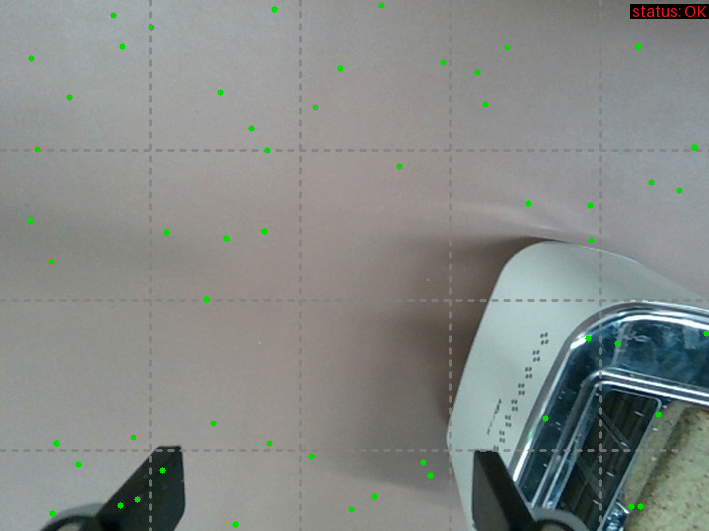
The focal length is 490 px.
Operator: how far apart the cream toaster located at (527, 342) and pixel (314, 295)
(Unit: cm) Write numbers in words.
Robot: twenty-one centimetres
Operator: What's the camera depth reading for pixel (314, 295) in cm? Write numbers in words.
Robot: forty-seven centimetres
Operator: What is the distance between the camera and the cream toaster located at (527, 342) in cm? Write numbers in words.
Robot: thirty-four centimetres
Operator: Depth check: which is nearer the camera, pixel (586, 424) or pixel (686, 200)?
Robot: pixel (586, 424)
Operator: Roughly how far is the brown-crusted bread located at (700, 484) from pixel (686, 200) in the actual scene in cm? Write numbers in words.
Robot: twenty-six centimetres
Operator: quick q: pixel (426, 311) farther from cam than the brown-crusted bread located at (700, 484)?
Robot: yes
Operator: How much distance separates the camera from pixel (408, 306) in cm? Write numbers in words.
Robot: forty-seven centimetres
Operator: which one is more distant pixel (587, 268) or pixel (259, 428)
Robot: pixel (259, 428)
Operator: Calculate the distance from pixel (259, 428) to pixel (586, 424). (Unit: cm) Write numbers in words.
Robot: thirty-three centimetres
